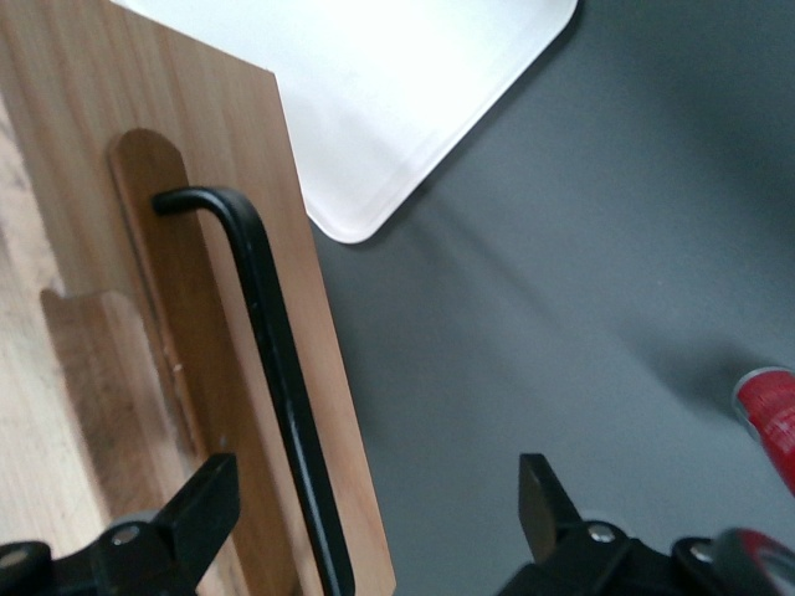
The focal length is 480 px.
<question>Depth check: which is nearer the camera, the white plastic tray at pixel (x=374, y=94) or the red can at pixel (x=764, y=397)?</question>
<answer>Of the two, the white plastic tray at pixel (x=374, y=94) and the red can at pixel (x=764, y=397), the one nearest the camera is the red can.</answer>
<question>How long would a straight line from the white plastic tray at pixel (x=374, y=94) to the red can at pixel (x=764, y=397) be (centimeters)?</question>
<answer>The actual distance between the white plastic tray at pixel (x=374, y=94) and the red can at pixel (x=764, y=397) is close to 35.5cm.</answer>
